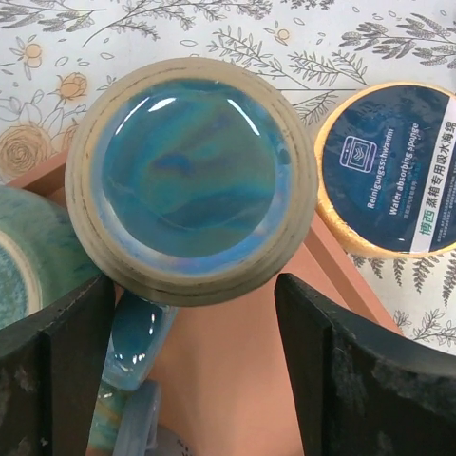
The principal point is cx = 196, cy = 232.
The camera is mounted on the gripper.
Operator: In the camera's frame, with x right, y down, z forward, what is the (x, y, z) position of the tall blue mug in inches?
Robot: [0.0, -0.7, 5.3]
